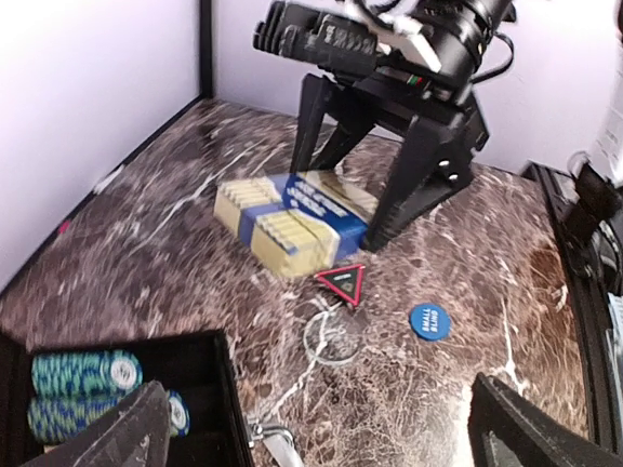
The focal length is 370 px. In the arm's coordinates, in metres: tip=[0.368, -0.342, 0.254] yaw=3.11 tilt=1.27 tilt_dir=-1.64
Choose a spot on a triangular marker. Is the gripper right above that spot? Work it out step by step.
Triangular marker: pixel (343, 280)
Where the gripper would land: below the image
Gap right in the image ≈ 0.058 m
Gap up in the image ≈ 0.227 m
Image right, in the arm's axes = (cos(yaw), sin(yaw)) = (cos(3.11), sin(3.11)) = (-1.000, 0.032)
Image up, in the arm's axes = (-sin(yaw), cos(yaw)) = (-0.032, -1.000)
Move = gap right * image right + gap up * image up = 0.058 * (-1.000, 0.032) + 0.227 * (-0.032, -1.000) = (-0.065, -0.225) m
New position = tip + move = (0.368, -0.342) + (-0.065, -0.225) = (0.303, -0.567) m
Length of the move = sqrt((-0.065)^2 + (-0.225)^2) = 0.234 m
Lined up (within 0.02 m)? 0.234 >= 0.02, so no
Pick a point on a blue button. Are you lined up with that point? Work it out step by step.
Blue button: pixel (429, 320)
Where the gripper would land: below the image
Gap right in the image ≈ 0.156 m
Gap up in the image ≈ 0.178 m
Image right, in the arm's axes = (cos(yaw), sin(yaw)) = (cos(3.11), sin(3.11)) = (-1.000, 0.032)
Image up, in the arm's axes = (-sin(yaw), cos(yaw)) = (-0.032, -1.000)
Move = gap right * image right + gap up * image up = 0.156 * (-1.000, 0.032) + 0.178 * (-0.032, -1.000) = (-0.162, -0.173) m
New position = tip + move = (0.368, -0.342) + (-0.162, -0.173) = (0.206, -0.515) m
Length of the move = sqrt((-0.162)^2 + (-0.173)^2) = 0.237 m
Lined up (within 0.02 m)? 0.237 >= 0.02, so no
